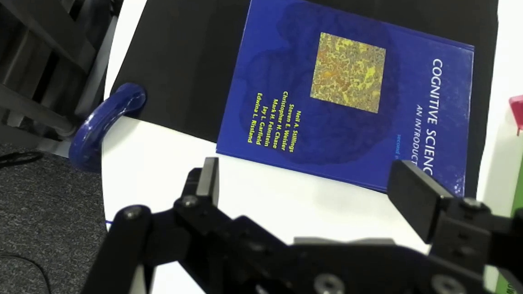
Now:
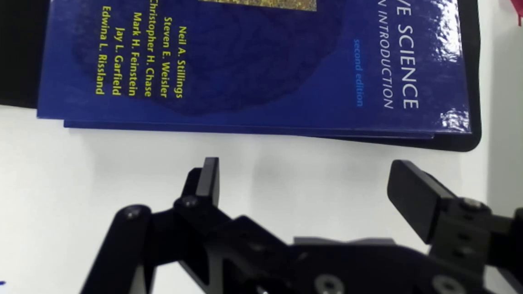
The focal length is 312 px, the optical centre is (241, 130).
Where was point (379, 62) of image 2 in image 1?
[411, 150]
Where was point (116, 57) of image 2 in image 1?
[261, 123]
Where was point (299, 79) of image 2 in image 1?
[360, 153]
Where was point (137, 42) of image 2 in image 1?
[273, 116]
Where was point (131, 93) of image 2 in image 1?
[266, 144]
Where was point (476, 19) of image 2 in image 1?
[485, 126]
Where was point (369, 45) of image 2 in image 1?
[406, 139]
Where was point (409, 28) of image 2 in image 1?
[434, 132]
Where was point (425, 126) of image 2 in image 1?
hidden
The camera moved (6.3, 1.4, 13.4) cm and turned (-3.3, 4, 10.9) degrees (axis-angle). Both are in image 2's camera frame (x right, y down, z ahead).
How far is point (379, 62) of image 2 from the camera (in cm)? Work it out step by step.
Same point in image 1: (411, 150)
Lens distortion: small
Without the rotation = (411, 150) rotated by (3.3, -4, -10.9) degrees = (383, 102)
Disparity in y = 102 − 62 = 40 px
Pixels from centre = 102 − 130 = -28 px
Depth = (focal length × move down − pixels from centre × move ahead) ÷ disparity = (312 × 1.4 − (-28) × 13.4) ÷ 40 = (436.8 − (-375.2)) ÷ 40 = 812 ÷ 40 = 20.3 cm
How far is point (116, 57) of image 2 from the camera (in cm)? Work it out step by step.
Same point in image 1: (261, 123)
Lens distortion: small
Without the rotation = (261, 123) rotated by (3.3, -4, -10.9) degrees = (236, 104)
Disparity in x = 236 − 116 = 120 px
Pixels from centre = 236 − 241 = -5 px
Depth = (focal length × move right − pixels from centre × move ahead) ÷ disparity = (312 × 6.3 − (-5) × 13.4) ÷ 120 = (1965.6 − (-67)) ÷ 120 = 2032.6 ÷ 120 = 16.9 cm
